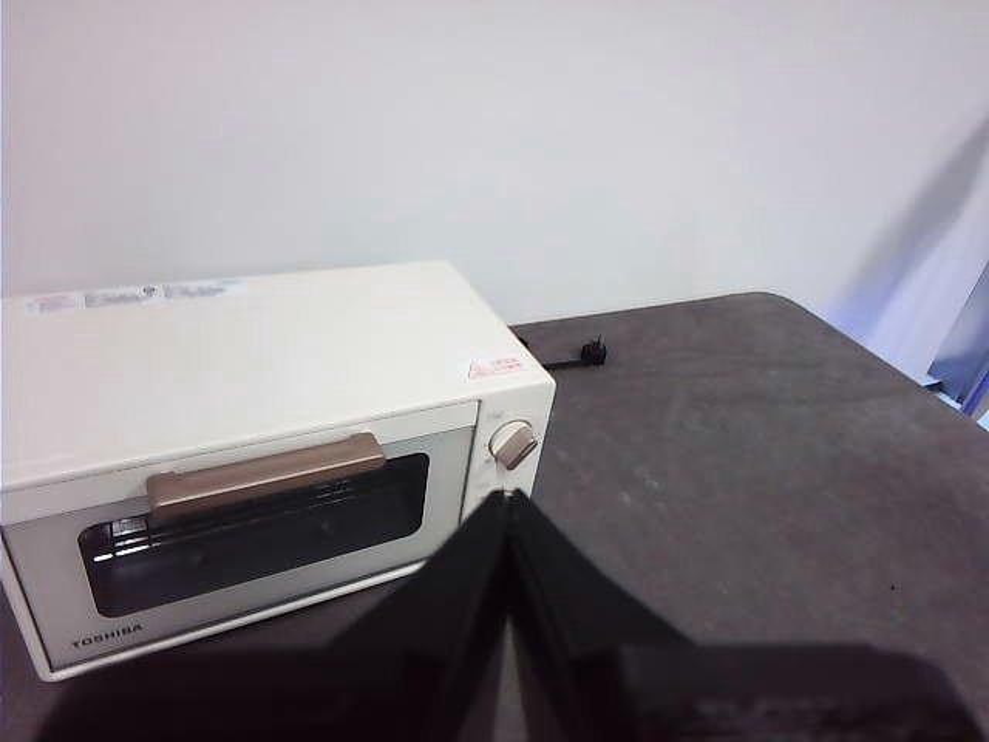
[INFO] the oven seen at (246, 442) camera depth: 16.5in
[INFO] required lateral move for the oven seen at (246, 442): left
